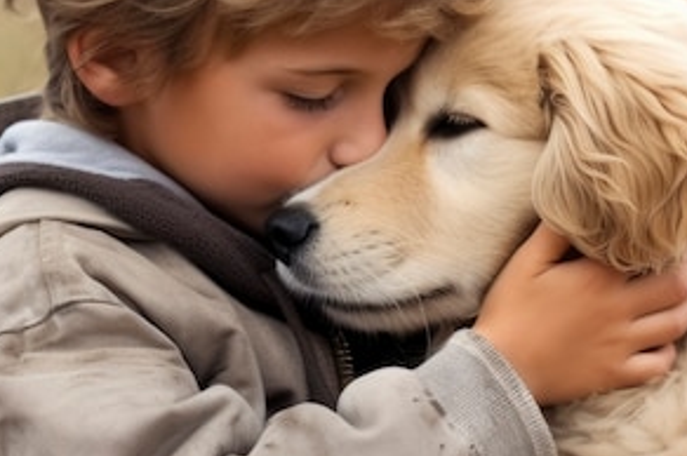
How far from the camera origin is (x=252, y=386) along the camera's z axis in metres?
2.38

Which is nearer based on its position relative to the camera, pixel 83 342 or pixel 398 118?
pixel 83 342

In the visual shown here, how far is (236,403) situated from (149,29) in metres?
0.58

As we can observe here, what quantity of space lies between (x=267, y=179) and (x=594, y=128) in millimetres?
466

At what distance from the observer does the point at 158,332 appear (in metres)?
2.23

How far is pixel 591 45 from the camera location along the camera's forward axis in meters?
2.48

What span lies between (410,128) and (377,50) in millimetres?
140

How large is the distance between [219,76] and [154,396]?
56 centimetres

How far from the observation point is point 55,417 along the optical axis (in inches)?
81.1

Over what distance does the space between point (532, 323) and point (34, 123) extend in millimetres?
758

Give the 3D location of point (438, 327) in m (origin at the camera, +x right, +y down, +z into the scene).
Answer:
(0.14, 0.14, 2.59)

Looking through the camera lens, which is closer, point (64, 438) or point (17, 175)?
point (64, 438)

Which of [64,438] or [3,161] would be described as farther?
[3,161]

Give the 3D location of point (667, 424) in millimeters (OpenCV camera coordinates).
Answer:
(435, 264, 2441)

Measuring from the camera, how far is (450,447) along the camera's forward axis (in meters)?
2.15

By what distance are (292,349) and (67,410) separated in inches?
20.2

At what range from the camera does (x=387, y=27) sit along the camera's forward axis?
8.17 ft

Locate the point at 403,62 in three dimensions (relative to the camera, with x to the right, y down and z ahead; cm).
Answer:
(9, -24, 260)

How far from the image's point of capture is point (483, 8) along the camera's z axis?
2.60m

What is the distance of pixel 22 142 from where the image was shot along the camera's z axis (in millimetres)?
2532

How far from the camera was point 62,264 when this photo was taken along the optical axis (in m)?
2.22
